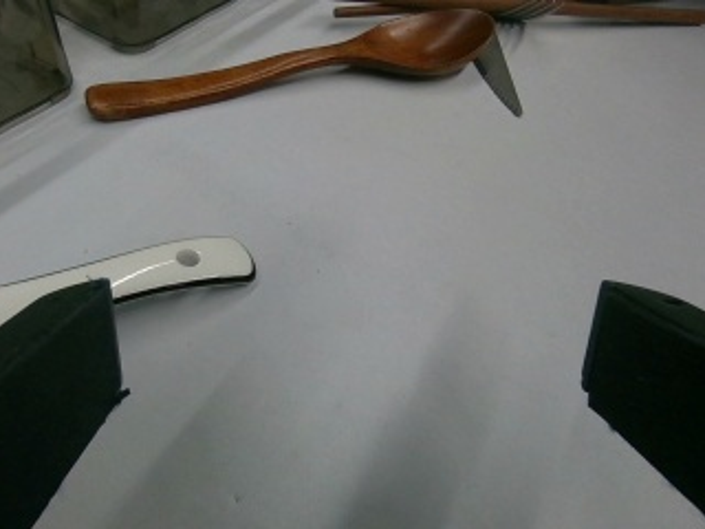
Along the viewing direction, how far away is pixel (413, 472)? (Unit: mm) No need to be exact. Answer in JSON.
Answer:
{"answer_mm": 119}
I need the actual distance from pixel (461, 369) to pixel (38, 192), not the on-screen one. (Unit: mm) No need to be exact. Answer in JSON.
Answer:
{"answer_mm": 143}
Say which is nearer to the lens: pixel (606, 459) or pixel (540, 276). Answer in JSON.
Answer:
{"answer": "pixel (606, 459)"}
Depth estimate for pixel (461, 369), please. (Unit: mm) No need to be exact. Answer in JSON.
Answer:
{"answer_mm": 139}
What's the depth of pixel (38, 192) in this frame? (Unit: mm) No need to be exact. Answer in JSON.
Answer:
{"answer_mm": 145}
Could you estimate how far pixel (584, 162) is from the camera? (Unit: mm) No need to be exact. Answer in JSON.
Answer:
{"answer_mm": 209}
Would pixel (254, 402) be more than 200 millimeters from the camera in this shot? Answer in JSON.
Answer:
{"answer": false}
What is the Euclidean distance between pixel (540, 276) and pixel (413, 472)? (Unit: mm) No need to be exact. Answer in JSON.
Answer:
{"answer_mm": 82}
